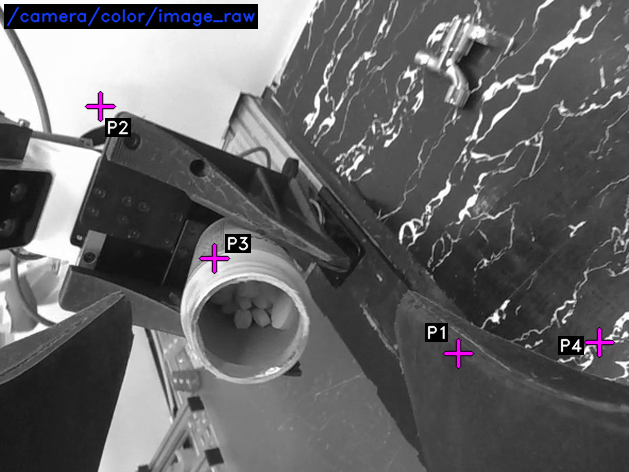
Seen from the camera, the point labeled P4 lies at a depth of 39 cm.
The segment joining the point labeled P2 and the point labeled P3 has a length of 66 cm.
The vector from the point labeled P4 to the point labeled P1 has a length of 36 cm.
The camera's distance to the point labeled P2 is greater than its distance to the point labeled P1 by 62 cm.
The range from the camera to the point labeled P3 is 18 cm.
